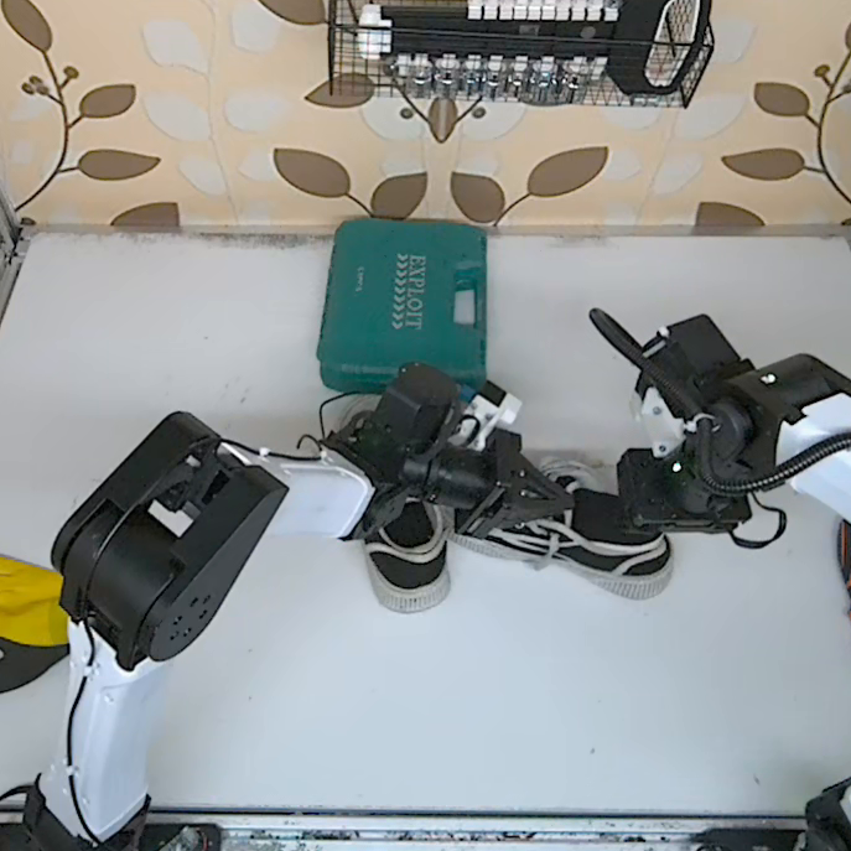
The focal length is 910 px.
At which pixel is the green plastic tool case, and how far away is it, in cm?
(403, 295), 109.2 cm
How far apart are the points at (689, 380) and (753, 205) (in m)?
0.653
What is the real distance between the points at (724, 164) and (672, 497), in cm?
59.6
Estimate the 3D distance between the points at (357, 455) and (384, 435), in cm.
2.9
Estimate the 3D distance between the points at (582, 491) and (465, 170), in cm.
47.8
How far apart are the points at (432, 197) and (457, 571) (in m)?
0.517
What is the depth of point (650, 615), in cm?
89.9
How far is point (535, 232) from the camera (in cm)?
124.4
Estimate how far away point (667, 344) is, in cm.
71.0
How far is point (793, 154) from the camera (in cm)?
117.4
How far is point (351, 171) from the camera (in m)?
1.190
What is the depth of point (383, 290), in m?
1.103
